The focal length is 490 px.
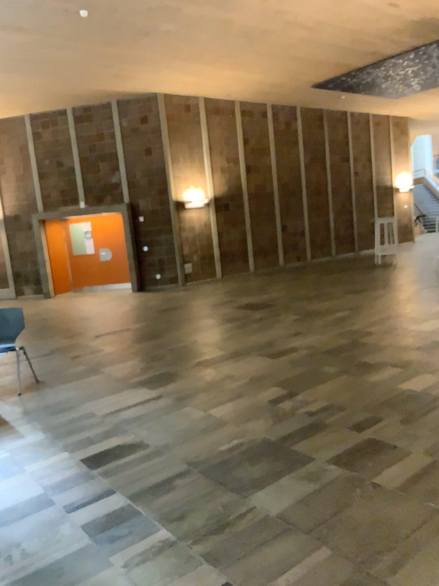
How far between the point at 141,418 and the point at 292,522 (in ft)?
5.80

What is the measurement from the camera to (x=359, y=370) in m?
4.51

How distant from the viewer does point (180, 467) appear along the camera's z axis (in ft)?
9.98

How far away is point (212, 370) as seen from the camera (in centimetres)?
492

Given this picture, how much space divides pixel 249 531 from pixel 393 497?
2.55 ft

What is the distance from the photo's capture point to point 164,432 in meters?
3.57

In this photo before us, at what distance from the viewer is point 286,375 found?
181 inches

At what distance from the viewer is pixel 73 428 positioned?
3811mm

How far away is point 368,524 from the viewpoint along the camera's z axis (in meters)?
2.33

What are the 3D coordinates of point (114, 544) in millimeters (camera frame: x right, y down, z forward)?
(-508, 1214, 2350)

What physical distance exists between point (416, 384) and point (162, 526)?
2.49m

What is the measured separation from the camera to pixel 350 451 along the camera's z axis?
9.97 feet

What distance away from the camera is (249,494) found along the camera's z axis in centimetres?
267

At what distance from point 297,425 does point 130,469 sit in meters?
1.20

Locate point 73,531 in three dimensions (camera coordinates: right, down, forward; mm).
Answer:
(-746, 1213, 2484)

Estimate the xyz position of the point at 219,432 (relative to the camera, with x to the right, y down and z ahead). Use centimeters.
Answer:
(-1, 101, 349)
